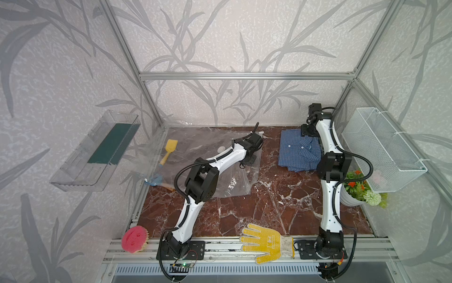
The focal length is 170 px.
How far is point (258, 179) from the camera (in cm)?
96.9
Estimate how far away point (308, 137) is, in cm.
106.0
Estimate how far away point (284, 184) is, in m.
0.955
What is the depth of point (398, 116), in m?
0.733
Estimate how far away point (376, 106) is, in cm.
80.5
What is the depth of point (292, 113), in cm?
120.2
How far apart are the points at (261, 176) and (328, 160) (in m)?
0.415
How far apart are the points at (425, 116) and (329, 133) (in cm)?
32.0
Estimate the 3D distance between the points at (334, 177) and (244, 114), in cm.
70.6
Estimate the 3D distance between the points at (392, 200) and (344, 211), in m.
0.198
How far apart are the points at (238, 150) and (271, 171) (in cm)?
40.6
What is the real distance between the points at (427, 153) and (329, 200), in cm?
37.7
